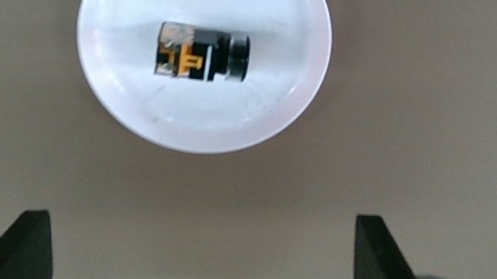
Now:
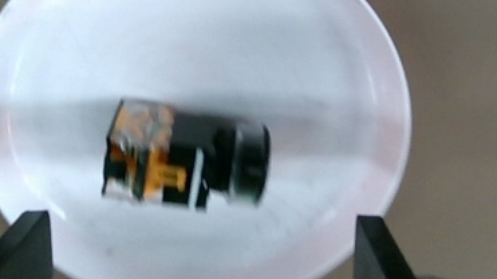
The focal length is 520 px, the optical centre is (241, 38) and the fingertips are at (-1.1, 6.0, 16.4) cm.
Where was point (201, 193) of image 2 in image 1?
[210, 72]
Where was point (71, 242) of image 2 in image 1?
[133, 111]
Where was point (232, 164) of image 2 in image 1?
[228, 57]
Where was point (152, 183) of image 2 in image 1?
[183, 66]
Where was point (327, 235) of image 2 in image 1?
[287, 106]
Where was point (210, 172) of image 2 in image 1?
[216, 59]
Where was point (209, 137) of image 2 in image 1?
[215, 39]
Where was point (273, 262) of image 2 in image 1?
[255, 123]
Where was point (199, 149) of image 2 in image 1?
[210, 45]
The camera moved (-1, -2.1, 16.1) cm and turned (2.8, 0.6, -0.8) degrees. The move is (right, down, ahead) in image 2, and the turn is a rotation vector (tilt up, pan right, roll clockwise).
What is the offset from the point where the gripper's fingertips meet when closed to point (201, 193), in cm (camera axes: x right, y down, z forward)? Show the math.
Same point in image 1: (210, 72)
Lens distortion: small
With the camera's turn undone = (210, 72) rotated by (-2.8, -0.6, 0.8) degrees = (204, 97)
Parallax in y = 97 − 193 = -96 px
Pixels from centre = 97 − 38 = 59 px
Depth = (focal length × move down − pixels from centre × move ahead) / parallax = (520 × (-2.1) − 59 × 16.1) / (-96) = (-1092 − 949.9) / (-96) = -2041.9 / (-96) = 21.3 cm
Right of the camera = (x − centre x) × depth / focal length = (201 − 241) × 21.3 / 520 = -1.6 cm
Down from the camera = (y − centre y) × depth / focal length = (193 − 38) × 21.3 / 520 = 6.3 cm
Offset = (right, down, depth) − fingertips = (-1.6, 6.3, 21.3) − (-1.1, 6.0, 16.4) = (-0.5, 0.3, 4.9) cm
Would closing now pinch that exact spot? no
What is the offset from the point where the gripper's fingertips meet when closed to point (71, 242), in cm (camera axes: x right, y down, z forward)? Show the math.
Same point in image 1: (133, 111)
Lens distortion: small
With the camera's turn undone = (133, 111) rotated by (-2.8, -0.6, 0.8) degrees = (125, 136)
Parallax in y = 136 − 242 = -106 px
Pixels from centre = 136 − 38 = 98 px
Depth = (focal length × move down − pixels from centre × move ahead) / parallax = (520 × (-2.1) − 98 × 16.1) / (-106) = (-1092 − 1577.8) / (-106) = -2669.8 / (-106) = 25.2 cm
Right of the camera = (x − centre x) × depth / focal length = (71 − 241) × 25.2 / 520 = -8.2 cm
Down from the camera = (y − centre y) × depth / focal length = (242 − 38) × 25.2 / 520 = 9.9 cm
Offset = (right, down, depth) − fingertips = (-8.2, 9.9, 25.2) − (-1.1, 6.0, 16.4) = (-7.1, 3.9, 8.8) cm
Would closing now pinch that exact spot? no
